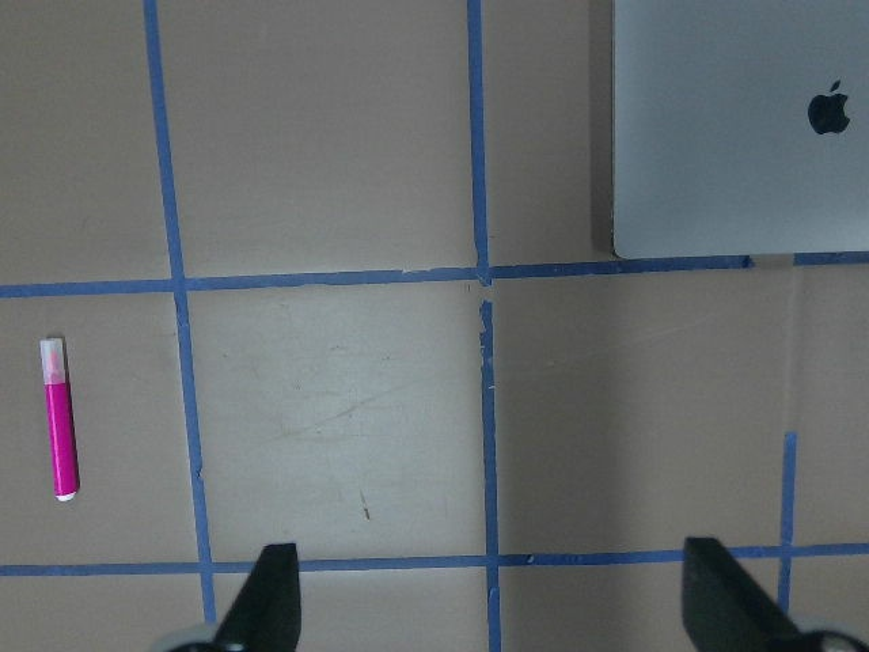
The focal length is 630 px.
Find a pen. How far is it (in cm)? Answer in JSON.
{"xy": [59, 417], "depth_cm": 50.2}
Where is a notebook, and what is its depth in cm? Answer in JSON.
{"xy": [733, 121], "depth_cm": 45.4}
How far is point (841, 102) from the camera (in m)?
0.450
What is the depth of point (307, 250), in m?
0.480
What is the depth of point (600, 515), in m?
0.509
